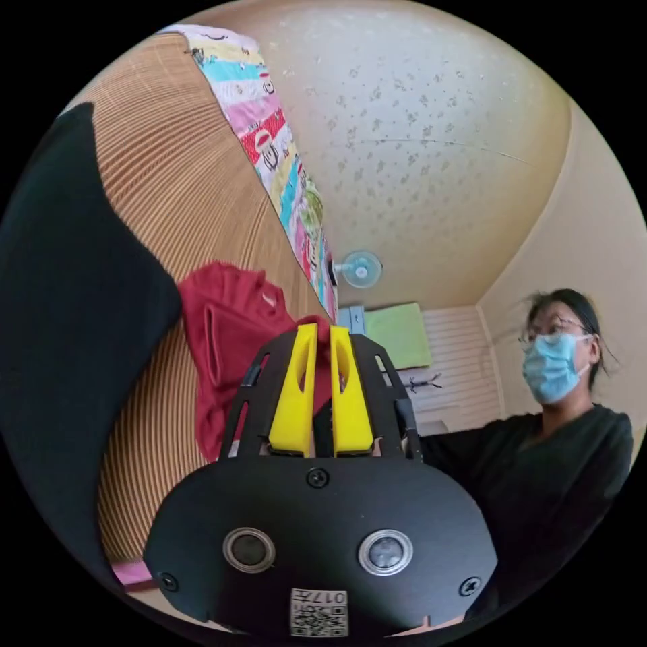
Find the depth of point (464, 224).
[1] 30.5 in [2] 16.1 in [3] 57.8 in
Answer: [3]
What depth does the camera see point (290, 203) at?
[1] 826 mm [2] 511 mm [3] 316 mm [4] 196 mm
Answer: [1]
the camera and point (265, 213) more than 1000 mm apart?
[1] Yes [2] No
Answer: [2]
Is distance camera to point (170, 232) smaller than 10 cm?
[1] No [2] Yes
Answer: [1]
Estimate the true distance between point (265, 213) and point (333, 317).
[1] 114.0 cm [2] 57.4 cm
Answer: [1]
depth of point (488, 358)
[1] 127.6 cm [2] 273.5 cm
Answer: [2]
